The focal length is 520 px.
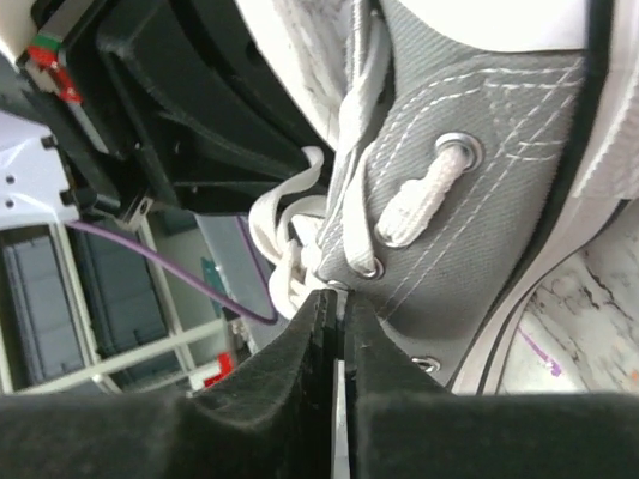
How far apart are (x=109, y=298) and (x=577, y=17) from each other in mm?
2292

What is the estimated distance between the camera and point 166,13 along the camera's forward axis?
147mm

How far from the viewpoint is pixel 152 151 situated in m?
0.186

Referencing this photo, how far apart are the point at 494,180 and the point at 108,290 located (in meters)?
2.278

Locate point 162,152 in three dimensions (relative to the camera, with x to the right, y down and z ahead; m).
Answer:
(-0.056, -0.031, 0.190)

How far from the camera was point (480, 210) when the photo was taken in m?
0.107

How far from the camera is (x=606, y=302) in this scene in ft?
0.438

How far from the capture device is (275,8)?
29.3 centimetres

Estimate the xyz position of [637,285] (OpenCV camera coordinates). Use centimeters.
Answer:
(7.8, 1.1, 12.2)

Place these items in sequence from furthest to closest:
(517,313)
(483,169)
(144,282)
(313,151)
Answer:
(144,282), (313,151), (517,313), (483,169)

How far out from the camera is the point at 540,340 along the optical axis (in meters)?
0.166

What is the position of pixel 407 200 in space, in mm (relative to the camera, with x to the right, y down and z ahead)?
(19, -9, 114)

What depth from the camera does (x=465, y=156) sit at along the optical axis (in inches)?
3.91

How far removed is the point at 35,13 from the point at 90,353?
6.988 ft

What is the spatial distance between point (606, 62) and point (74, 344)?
228.0 cm

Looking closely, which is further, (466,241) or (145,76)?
(145,76)

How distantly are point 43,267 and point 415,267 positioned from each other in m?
2.402

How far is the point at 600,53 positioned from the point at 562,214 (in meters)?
0.038

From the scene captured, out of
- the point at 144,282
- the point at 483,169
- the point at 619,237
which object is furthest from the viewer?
the point at 144,282

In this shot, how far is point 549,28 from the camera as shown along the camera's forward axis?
75 millimetres

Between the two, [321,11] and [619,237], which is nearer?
[619,237]

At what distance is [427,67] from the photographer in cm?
9.6

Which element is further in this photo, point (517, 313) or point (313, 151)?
point (313, 151)
